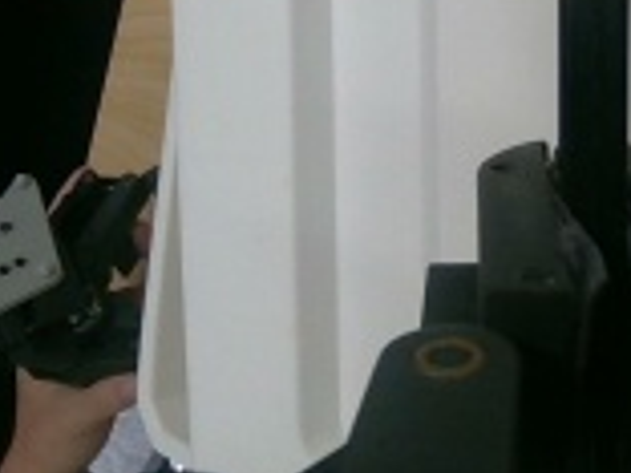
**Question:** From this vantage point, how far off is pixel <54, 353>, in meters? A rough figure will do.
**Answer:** About 0.45 m.

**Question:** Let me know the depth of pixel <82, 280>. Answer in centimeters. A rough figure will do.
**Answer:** Depth: 46 cm.

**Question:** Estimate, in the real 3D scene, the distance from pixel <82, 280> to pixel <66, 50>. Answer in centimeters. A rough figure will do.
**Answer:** It's about 76 cm.

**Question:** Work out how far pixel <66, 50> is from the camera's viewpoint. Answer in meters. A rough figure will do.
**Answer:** Depth: 1.15 m.

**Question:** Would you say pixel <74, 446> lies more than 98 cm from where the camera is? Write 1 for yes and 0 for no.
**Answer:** 0

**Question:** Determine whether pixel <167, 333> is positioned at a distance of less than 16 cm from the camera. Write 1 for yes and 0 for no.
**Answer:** 0

